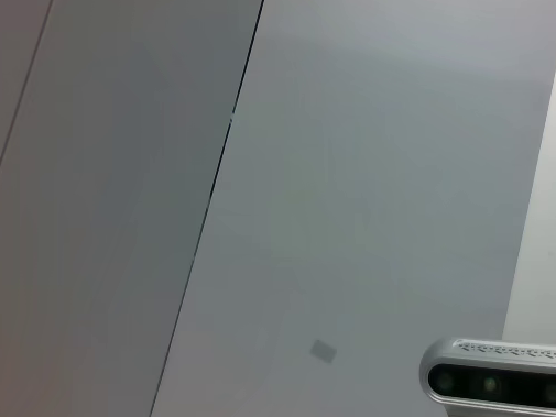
distance camera to the spot at x=25, y=13: 19.7 in
depth to the spot at x=72, y=63: 22.1 in
distance from camera to the spot at x=449, y=129: 33.3 in
real distance the spot at x=491, y=332 to the spot at x=72, y=63: 21.7 in
